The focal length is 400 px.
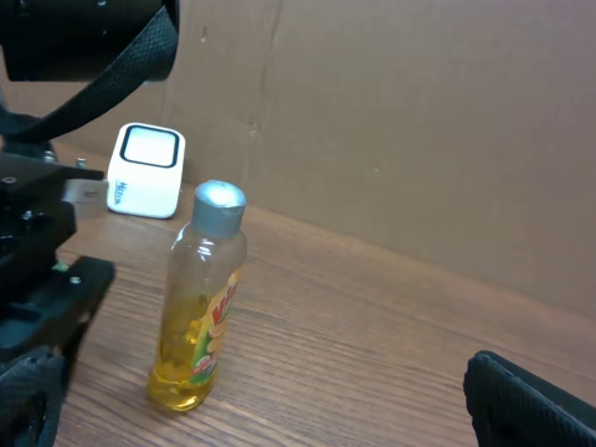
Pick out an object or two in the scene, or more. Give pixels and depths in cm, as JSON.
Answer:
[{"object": "upright yellow bottle", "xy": [200, 298], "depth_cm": 24.4}]

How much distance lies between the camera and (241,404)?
0.305 metres

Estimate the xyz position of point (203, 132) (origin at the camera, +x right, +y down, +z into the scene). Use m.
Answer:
(-0.148, -0.142, 0.619)

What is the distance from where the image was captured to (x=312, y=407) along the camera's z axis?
322 millimetres

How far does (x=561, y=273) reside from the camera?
0.613 m

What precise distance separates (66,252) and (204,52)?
1.125 feet

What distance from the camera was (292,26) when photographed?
54.4 cm

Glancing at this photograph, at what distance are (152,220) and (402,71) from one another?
1.266ft

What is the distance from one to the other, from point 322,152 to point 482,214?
249 mm

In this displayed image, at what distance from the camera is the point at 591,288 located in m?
0.615

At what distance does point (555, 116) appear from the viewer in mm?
537

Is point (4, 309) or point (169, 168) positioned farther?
point (169, 168)

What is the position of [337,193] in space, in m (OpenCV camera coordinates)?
(0.059, -0.047, 0.622)

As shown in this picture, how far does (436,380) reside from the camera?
39.6cm

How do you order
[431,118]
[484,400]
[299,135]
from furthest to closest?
[299,135] > [431,118] > [484,400]

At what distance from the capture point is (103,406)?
26.9 cm

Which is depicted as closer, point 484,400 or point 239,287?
point 484,400

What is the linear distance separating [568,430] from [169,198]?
19.42 inches
